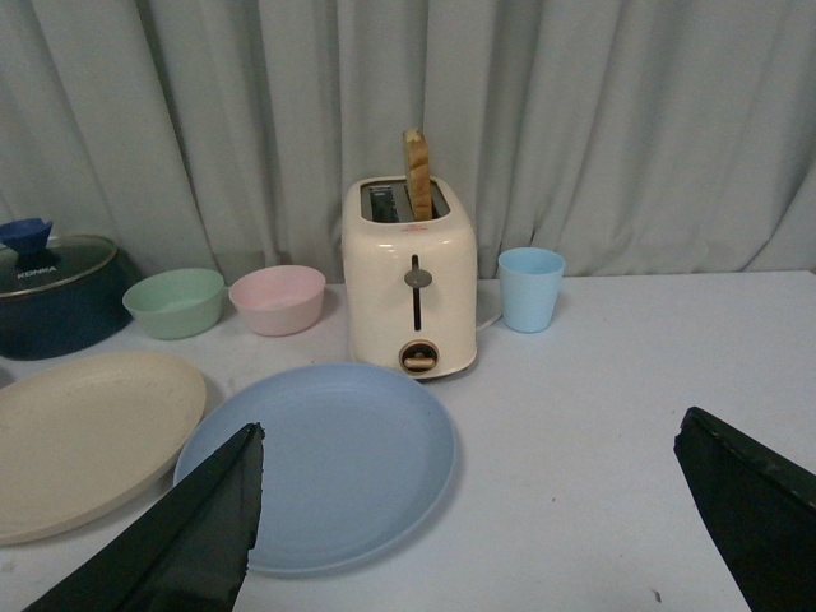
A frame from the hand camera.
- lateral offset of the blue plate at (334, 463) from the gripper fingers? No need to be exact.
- left 7 centimeters
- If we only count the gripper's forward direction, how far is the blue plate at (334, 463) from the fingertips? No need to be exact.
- 23 centimeters
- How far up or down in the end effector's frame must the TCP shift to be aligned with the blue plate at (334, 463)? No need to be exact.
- down 26 centimeters
